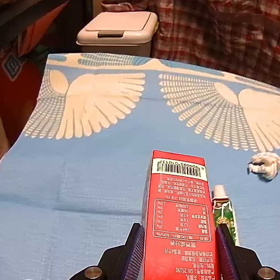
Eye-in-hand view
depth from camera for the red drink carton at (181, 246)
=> 4.0 inches
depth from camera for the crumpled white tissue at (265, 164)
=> 10.7 inches
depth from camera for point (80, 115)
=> 13.7 inches
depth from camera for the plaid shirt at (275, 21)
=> 19.2 inches
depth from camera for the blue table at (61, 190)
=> 10.1 inches
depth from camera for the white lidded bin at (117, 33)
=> 20.7 inches
